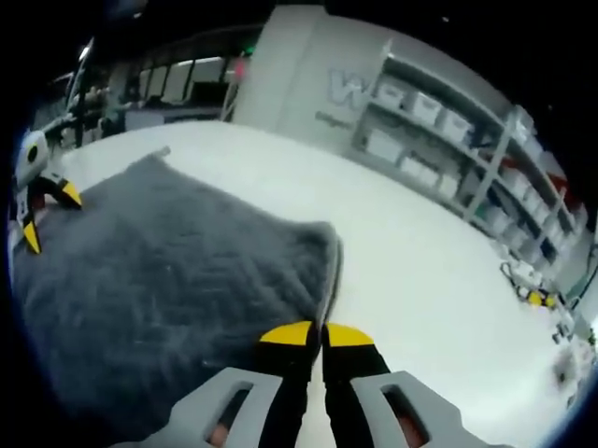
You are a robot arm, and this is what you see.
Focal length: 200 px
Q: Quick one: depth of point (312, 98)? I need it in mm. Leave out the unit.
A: 2148
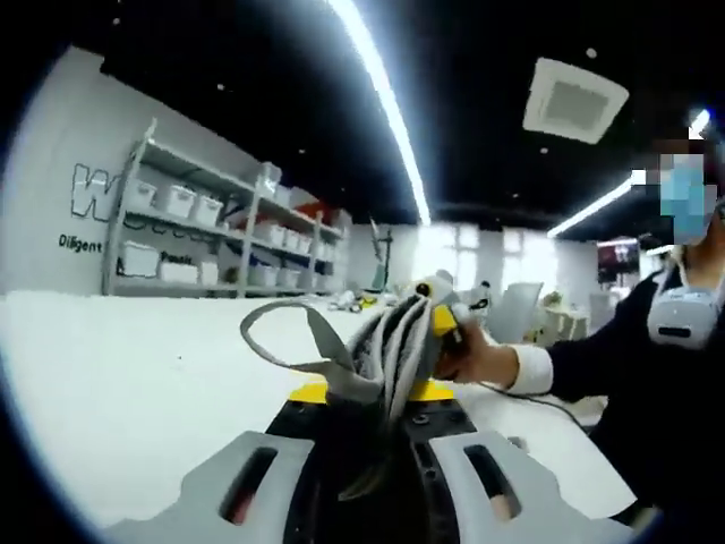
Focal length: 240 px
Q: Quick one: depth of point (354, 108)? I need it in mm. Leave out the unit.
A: 2296
